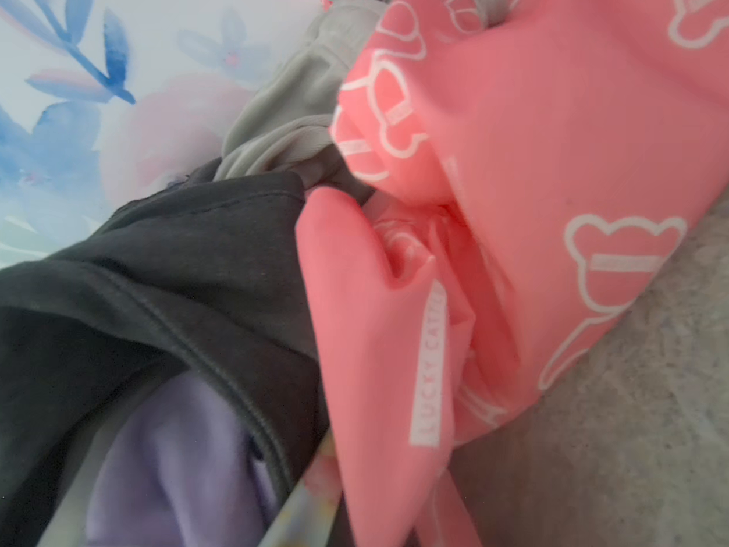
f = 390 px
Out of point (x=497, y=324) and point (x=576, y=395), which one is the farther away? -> Point (x=576, y=395).
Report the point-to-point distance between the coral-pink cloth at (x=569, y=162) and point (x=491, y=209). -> 2.2 cm.
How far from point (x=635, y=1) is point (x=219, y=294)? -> 14.5 cm.
